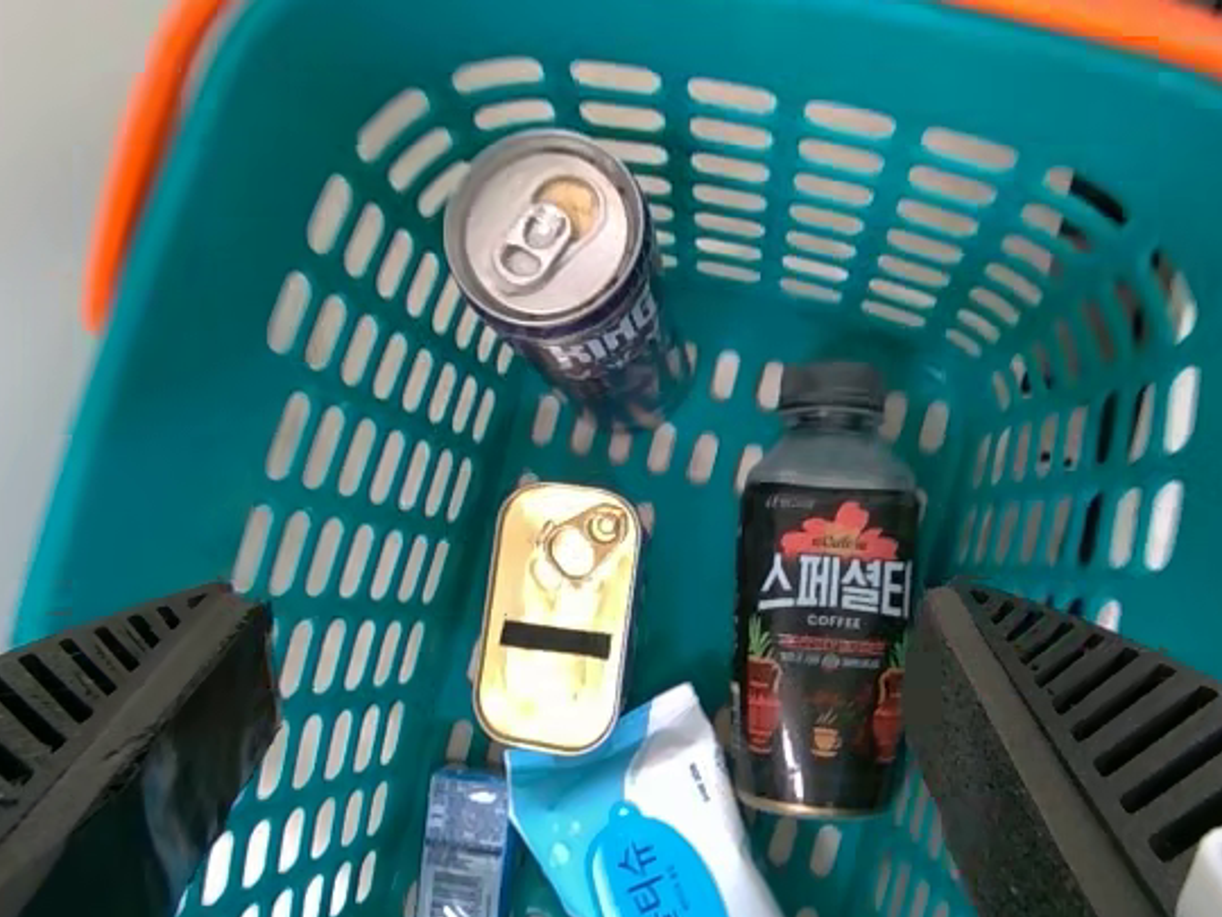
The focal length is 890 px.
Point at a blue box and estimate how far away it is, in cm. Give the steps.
Location: (465, 868)
Edge pixels: (422, 858), (508, 869)
Apparent size = sqrt((508 - 422)^2 + (869 - 858)^2) = 87 px
Actual size ≈ 3.5 cm
Depth = focal length * actual size / apparent size = 890 * 3.5 / 87 = 35.8 cm
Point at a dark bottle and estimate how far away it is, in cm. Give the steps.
Location: (833, 614)
Edge pixels: (807, 815), (840, 363)
Apparent size = sqrt((840 - 807)^2 + (815 - 363)^2) = 453 px
Actual size ≈ 16.1 cm
Depth = focal length * actual size / apparent size = 890 * 16.1 / 453 = 31.6 cm
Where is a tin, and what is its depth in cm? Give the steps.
Location: (564, 619)
Edge pixels: (538, 749), (572, 484)
Apparent size = sqrt((572 - 538)^2 + (749 - 484)^2) = 267 px
Actual size ≈ 10.0 cm
Depth = focal length * actual size / apparent size = 890 * 10.0 / 267 = 33.3 cm
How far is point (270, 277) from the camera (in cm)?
22.5
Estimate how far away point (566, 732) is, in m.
0.331
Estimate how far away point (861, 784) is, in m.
0.305
